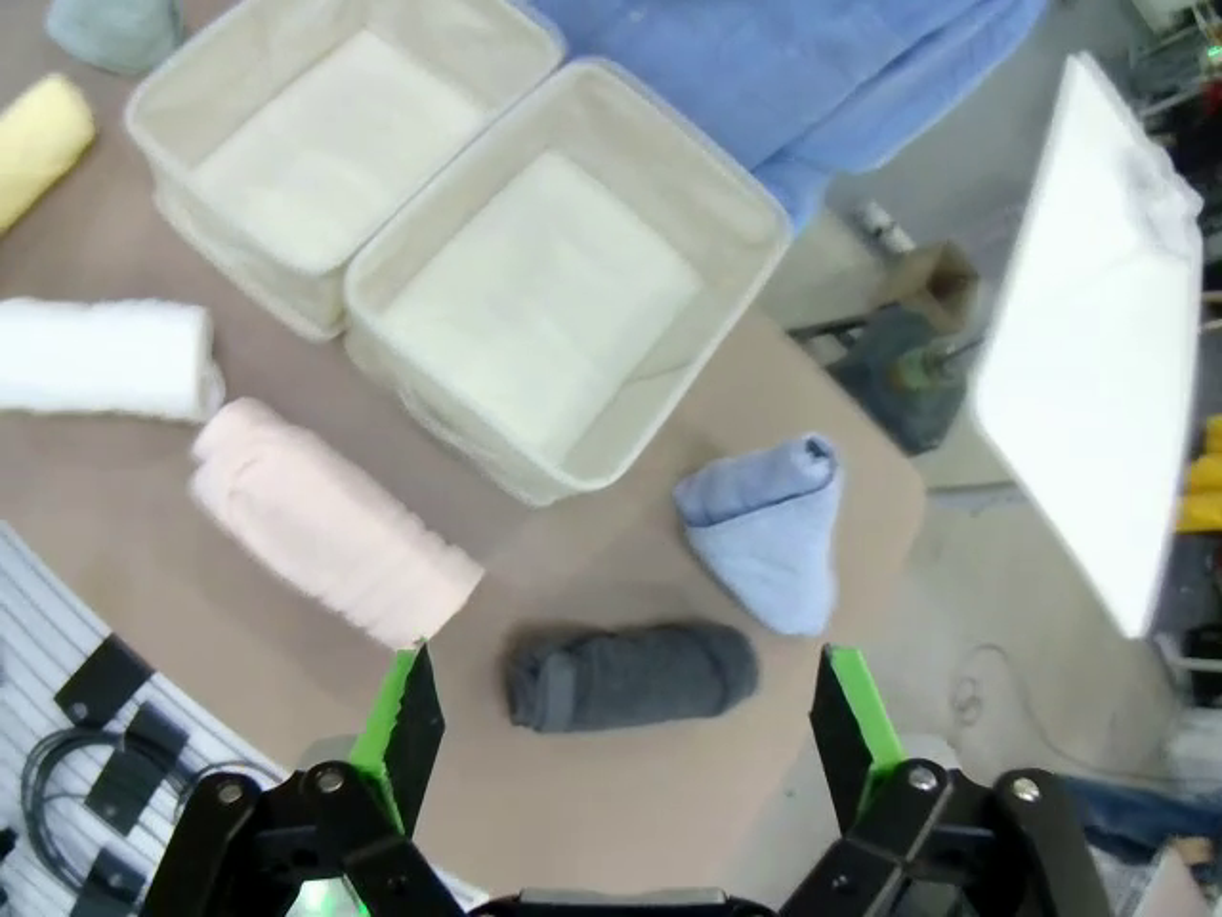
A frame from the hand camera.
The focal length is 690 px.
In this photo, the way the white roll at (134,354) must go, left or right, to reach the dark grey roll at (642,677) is right.
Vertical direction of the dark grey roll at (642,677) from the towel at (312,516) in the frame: down
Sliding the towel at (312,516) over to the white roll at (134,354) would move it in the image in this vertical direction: up.
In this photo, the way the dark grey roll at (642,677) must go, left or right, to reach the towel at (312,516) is left.
